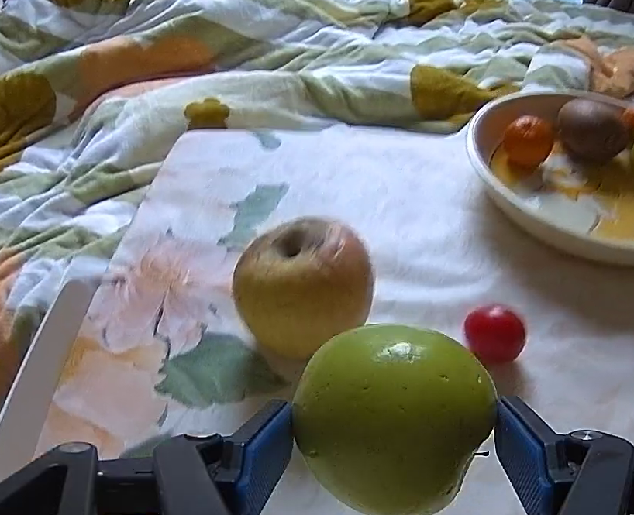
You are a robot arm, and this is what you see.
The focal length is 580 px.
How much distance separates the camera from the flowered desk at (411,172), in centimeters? 41.1
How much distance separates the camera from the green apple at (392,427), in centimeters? 12.0
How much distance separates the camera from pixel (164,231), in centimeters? 37.7
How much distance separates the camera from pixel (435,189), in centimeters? 39.5
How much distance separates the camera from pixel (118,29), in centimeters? 93.6
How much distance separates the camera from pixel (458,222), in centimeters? 36.7
